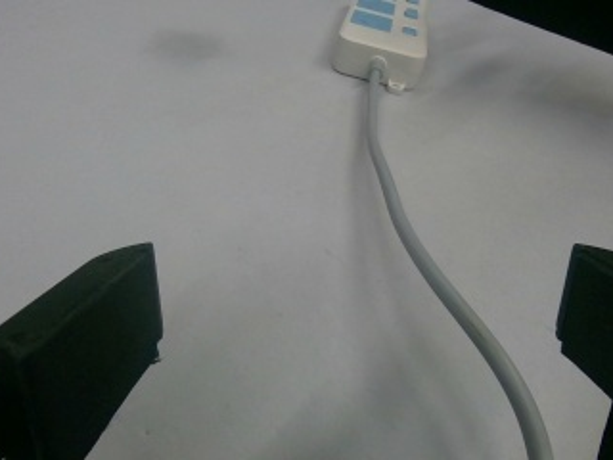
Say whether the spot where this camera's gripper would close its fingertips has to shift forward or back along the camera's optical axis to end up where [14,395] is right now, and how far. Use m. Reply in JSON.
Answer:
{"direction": "back", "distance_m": 0.056}

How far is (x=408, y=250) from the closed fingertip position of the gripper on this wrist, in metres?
0.102

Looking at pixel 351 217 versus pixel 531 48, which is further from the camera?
pixel 531 48

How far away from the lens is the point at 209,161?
238 millimetres

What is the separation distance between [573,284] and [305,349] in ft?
0.368

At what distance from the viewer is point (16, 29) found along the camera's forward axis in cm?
30.5

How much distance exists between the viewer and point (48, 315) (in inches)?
2.57

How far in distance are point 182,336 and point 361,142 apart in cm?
16.9

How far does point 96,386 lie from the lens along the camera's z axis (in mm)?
71

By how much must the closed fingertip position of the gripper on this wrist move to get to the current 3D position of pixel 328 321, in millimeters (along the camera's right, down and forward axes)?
(-4, 32, 66)

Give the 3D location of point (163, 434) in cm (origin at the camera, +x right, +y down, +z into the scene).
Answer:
(-4.8, 6.9, 14.1)

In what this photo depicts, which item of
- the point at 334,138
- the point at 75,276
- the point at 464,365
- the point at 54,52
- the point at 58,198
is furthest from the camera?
the point at 54,52

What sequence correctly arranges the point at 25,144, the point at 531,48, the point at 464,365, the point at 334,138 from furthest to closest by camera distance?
the point at 531,48 > the point at 334,138 > the point at 25,144 > the point at 464,365

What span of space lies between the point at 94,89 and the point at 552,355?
0.986 ft

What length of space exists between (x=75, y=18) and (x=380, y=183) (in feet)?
0.914

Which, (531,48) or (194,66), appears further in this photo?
(531,48)

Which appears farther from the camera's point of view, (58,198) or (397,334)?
(58,198)

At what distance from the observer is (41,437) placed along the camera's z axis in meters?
0.060

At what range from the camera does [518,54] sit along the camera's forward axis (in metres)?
0.421

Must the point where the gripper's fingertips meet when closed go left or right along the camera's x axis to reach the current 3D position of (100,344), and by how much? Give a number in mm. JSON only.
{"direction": "left", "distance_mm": 49}

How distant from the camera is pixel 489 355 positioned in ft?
0.563

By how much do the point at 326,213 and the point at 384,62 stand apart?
0.159m

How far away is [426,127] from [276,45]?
148 mm

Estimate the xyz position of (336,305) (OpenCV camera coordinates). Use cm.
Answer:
(1.3, 3.4, 18.5)

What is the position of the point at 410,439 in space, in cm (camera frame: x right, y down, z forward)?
(3.8, 7.7, 15.0)

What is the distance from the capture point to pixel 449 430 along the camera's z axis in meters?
0.155

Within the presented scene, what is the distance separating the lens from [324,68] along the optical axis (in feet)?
1.101
